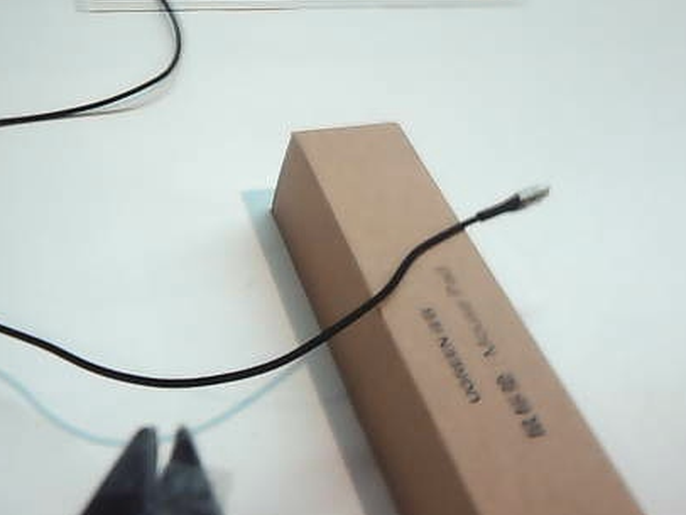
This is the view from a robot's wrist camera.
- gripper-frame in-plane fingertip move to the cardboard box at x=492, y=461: right by 10 centimetres; down by 17 centimetres
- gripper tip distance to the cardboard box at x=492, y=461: 24 centimetres
